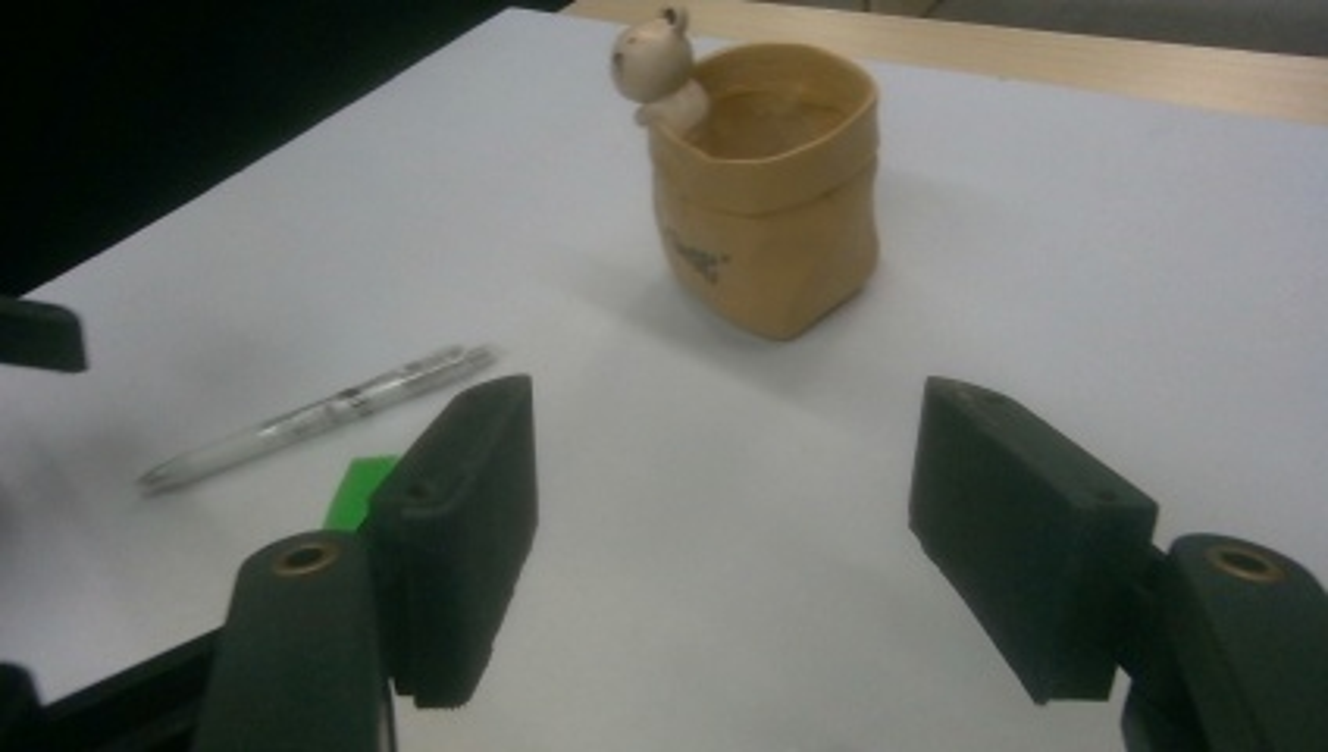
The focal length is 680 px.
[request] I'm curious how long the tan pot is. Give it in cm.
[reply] 10.4 cm
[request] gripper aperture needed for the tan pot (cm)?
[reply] 7.2 cm
